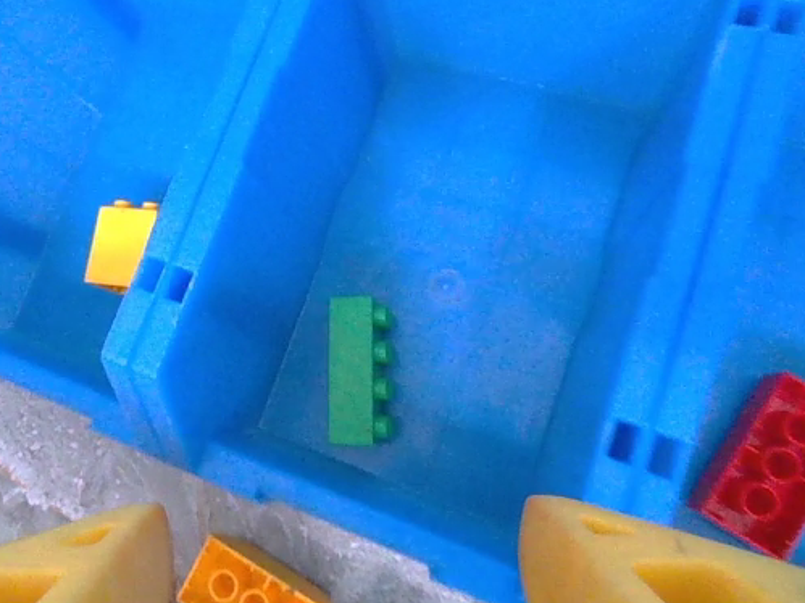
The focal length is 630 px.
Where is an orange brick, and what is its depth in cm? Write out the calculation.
Pixel: (121, 244)
Opposite edges: (106, 287), (130, 203)
Span in pixels = sqrt((130 - 106)^2 + (287 - 203)^2) = 87 px
Physical span: about 4.2 cm
Distance from the camera = focal length * physical span / span in pixels = 630 * 4.2 / 87 = 30.4 cm
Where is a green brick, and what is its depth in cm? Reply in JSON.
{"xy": [355, 370], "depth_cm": 26.8}
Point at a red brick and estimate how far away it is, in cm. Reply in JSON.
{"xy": [776, 461], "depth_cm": 23.9}
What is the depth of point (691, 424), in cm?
16.8
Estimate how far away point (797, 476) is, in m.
0.23
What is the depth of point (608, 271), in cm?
26.2
